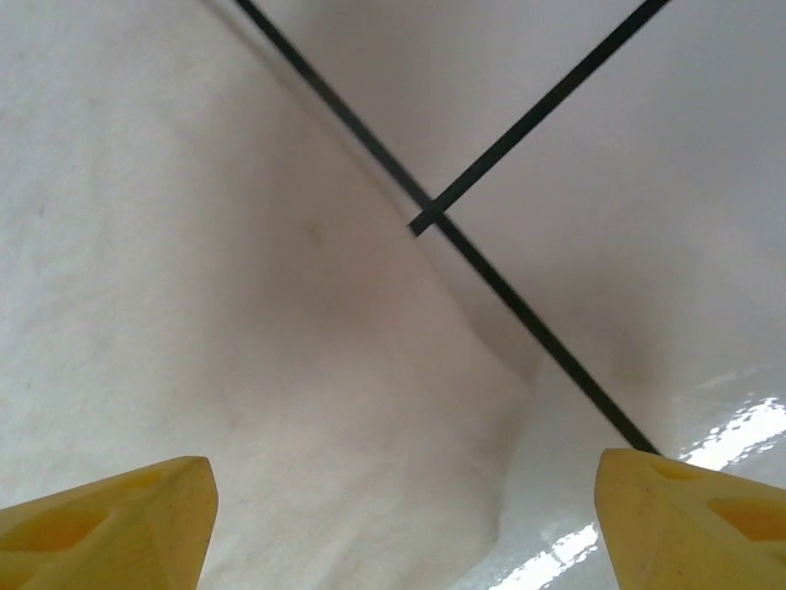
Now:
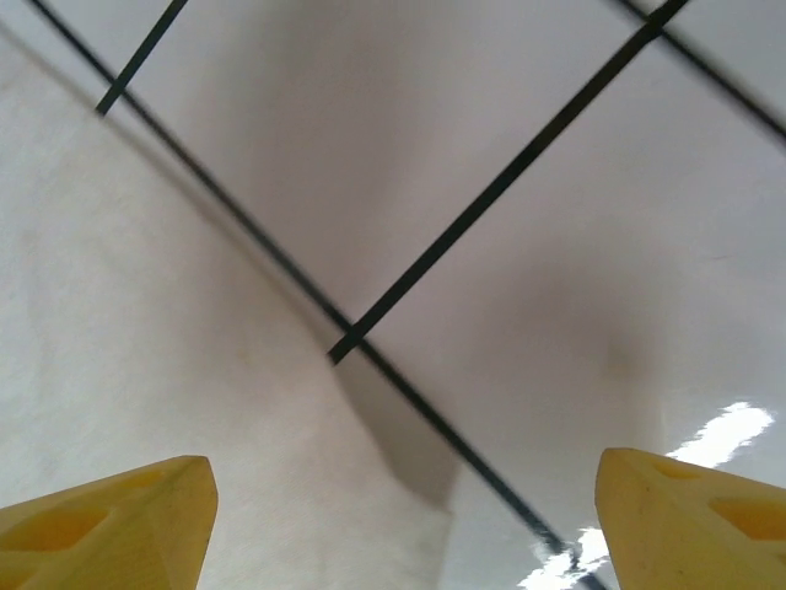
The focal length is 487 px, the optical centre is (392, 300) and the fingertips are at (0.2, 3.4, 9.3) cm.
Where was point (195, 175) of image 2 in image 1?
[271, 41]
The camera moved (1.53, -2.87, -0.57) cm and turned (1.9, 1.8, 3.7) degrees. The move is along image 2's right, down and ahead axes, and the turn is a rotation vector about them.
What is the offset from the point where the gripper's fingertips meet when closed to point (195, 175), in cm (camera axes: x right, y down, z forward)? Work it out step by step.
Match in image 1: (271, 41)
Lens distortion: small
Corrected for the turn = (271, 41) rotated by (-1.9, -1.8, -3.7) degrees = (241, 68)
Shift in y = 68 - 175 = -107 px
Pixels from centre = 68 - 300 = -232 px
Depth = (focal length * move down - pixels from centre * move ahead) / shift = (487 * (-2.87) - (-232) * (-0.57)) / (-107) = (-1397.69 - 132.24) / (-107) = -1529.93 / (-107) = 14.3 cm
Right of the camera = (x - centre x) * depth / focal length = (195 - 392) * 14.3 / 487 = -5.8 cm
Down from the camera = (y - centre y) * depth / focal length = (175 - 300) * 14.3 / 487 = -3.7 cm
From the fingertips = (right, down, depth) - fingertips = (-5.8, -3.7, 14.3) - (0.2, 3.4, 9.3) = (-6.0, -7.1, 5.0) cm
If I closed now, would that point be between the fingertips? no
